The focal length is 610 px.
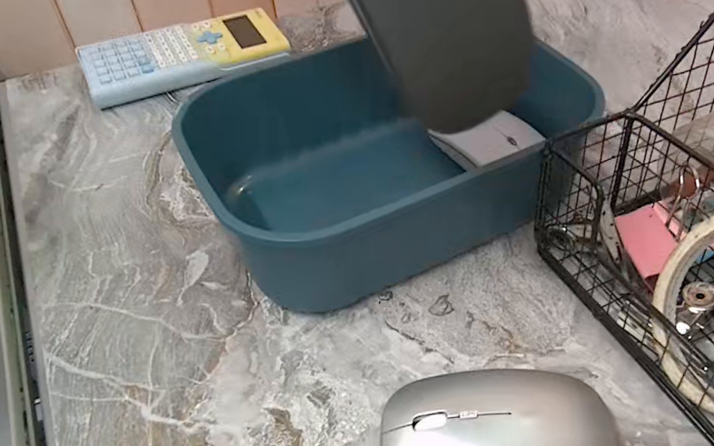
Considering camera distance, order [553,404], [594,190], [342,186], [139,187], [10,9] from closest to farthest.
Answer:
[553,404] < [594,190] < [342,186] < [139,187] < [10,9]

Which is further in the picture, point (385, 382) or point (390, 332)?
point (390, 332)

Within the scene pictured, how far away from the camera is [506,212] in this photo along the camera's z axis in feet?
1.20

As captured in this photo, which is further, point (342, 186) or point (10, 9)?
point (10, 9)

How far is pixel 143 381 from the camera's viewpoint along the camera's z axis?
0.34 metres

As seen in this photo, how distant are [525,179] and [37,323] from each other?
29.2cm

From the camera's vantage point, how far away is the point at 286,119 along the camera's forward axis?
17.42 inches

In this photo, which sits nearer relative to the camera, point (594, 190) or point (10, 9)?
point (594, 190)

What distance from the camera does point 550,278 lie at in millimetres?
363

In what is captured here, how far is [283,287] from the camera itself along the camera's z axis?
1.129 ft

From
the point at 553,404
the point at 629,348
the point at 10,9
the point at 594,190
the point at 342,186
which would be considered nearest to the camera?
the point at 553,404

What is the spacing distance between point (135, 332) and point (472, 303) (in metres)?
0.19

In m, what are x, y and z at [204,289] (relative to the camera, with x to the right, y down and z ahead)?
(-0.089, 0.040, 0.388)

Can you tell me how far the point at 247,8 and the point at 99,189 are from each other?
0.997 ft

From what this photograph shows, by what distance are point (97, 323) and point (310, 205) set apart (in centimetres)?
14.5

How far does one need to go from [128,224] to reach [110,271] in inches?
1.65

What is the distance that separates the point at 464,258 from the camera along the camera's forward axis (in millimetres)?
384

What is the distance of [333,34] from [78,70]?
223mm

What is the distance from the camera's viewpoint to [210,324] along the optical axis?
366 mm

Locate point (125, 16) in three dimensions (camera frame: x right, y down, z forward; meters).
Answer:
(-0.215, -0.177, 0.674)

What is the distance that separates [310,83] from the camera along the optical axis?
43.9 cm

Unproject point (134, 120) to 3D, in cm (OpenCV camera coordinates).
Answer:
(-17.0, -7.0, 53.8)

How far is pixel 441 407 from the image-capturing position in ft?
0.91
